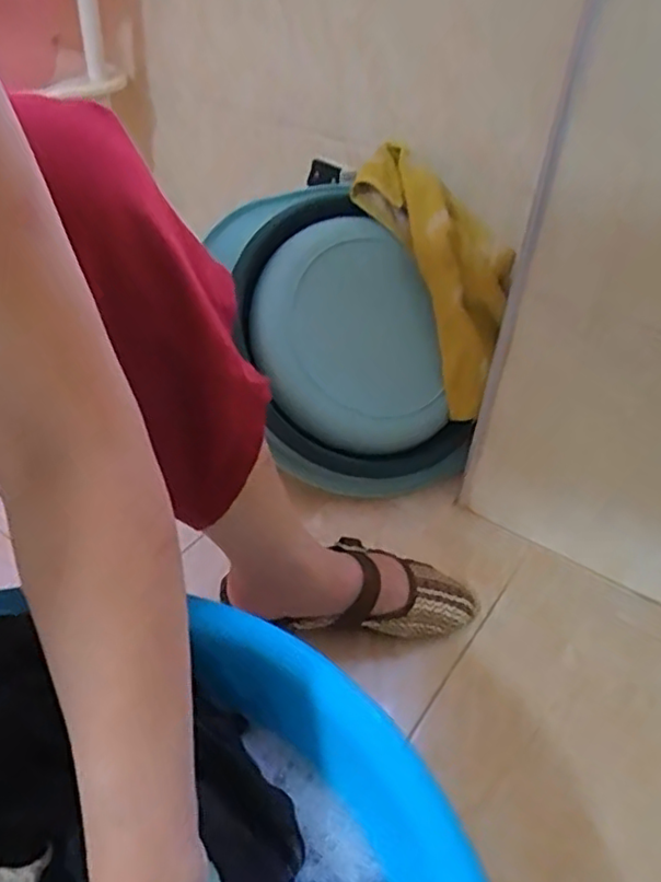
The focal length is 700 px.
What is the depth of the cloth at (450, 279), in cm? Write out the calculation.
Opposite edges: (362, 164), (477, 418)
Physical size: about 33.7 cm
Size in the image = sqrt((477 - 362)^2 + (418 - 164)^2) = 279 px
Distance = focal length * physical size / size in the image = 700 * 33.7 / 279 = 84.6 cm
